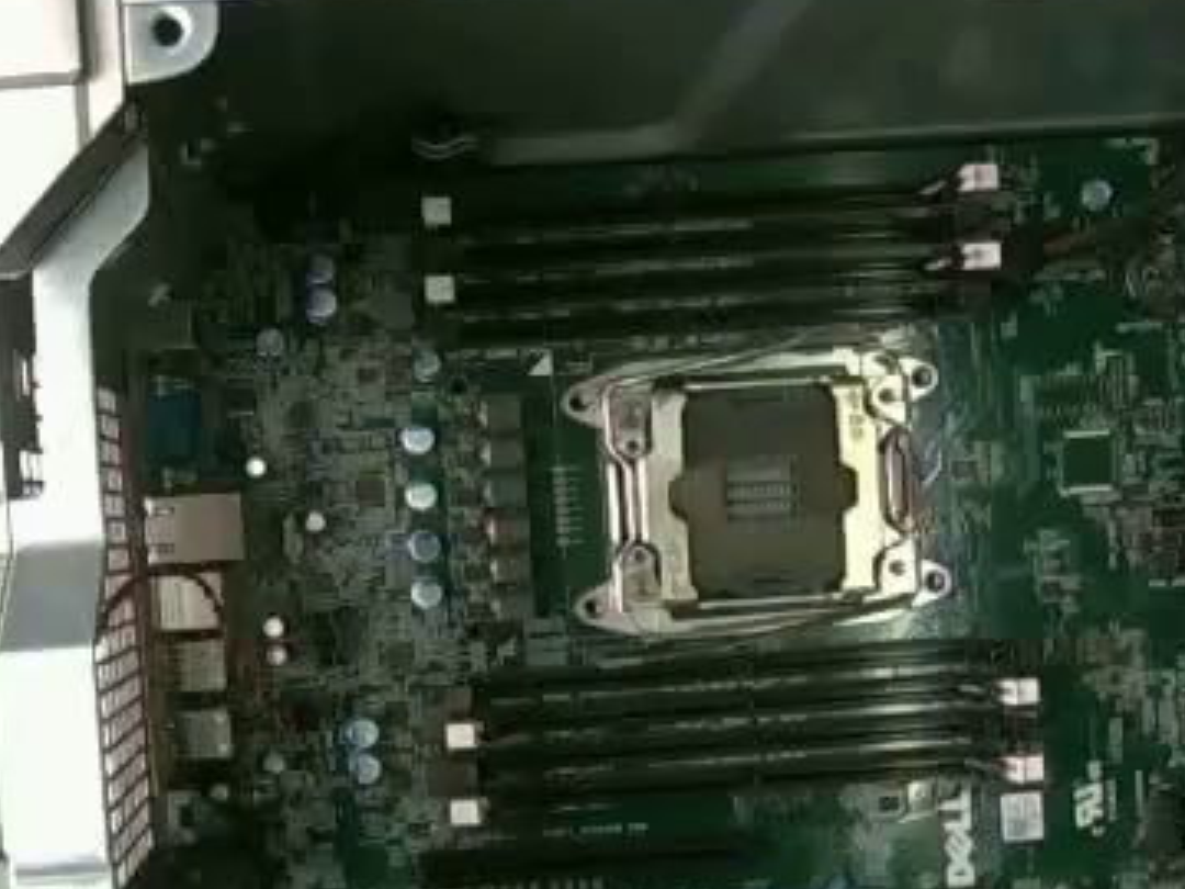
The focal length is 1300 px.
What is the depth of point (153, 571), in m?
0.327
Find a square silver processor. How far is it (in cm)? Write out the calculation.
Position in the image: (758, 469)
Edge pixels: (607, 501), (915, 481)
Size in pixels = √((915 − 607)² + (501 − 481)²) = 309 px
True size ≈ 8.5 cm
Distance from the camera = focal length × true size ÷ size in pixels = 1300 × 8.5 ÷ 309 = 35.8 cm
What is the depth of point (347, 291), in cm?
35.5
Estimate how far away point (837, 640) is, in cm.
35.7
